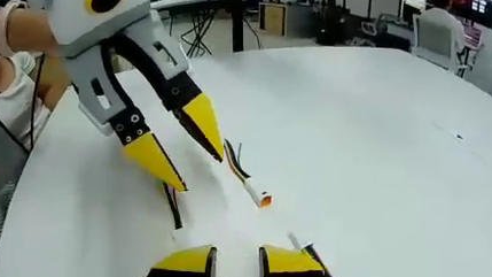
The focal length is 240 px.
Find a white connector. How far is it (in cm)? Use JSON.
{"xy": [263, 198], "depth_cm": 18.1}
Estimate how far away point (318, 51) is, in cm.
63.3
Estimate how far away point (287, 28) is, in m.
4.167
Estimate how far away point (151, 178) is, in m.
0.213
